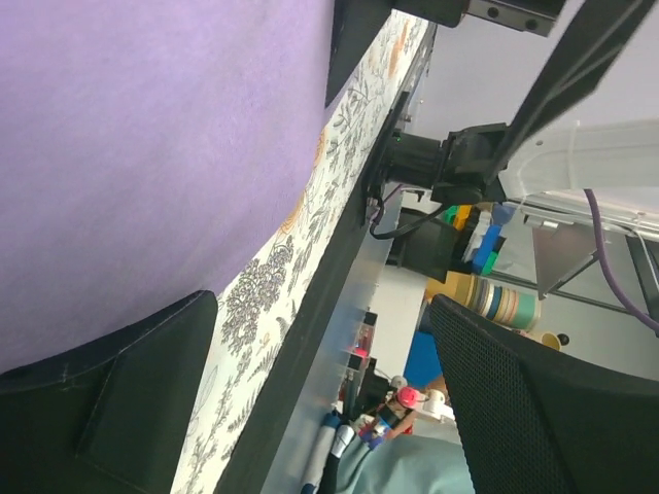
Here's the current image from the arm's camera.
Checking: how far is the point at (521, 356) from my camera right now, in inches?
3.4 inches

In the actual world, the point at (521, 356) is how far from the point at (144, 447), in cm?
8.8 centimeters

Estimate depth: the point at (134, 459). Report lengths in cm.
9.0 centimeters

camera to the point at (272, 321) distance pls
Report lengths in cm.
26.0 centimeters

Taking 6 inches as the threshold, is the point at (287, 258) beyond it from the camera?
yes

